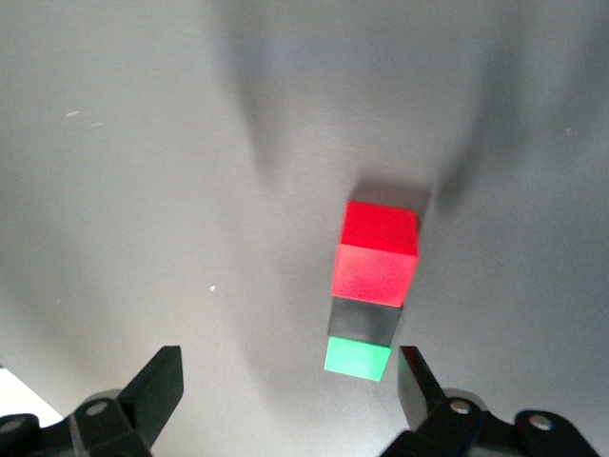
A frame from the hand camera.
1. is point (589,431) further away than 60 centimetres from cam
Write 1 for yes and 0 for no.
0
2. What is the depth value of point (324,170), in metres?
It's about 0.179 metres away.
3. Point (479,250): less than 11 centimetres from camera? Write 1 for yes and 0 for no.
0
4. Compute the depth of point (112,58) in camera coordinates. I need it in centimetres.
Around 16.5 centimetres.
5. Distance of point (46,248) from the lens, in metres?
Its depth is about 0.251 metres.
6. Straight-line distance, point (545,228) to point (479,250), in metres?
I'd say 0.032 metres.
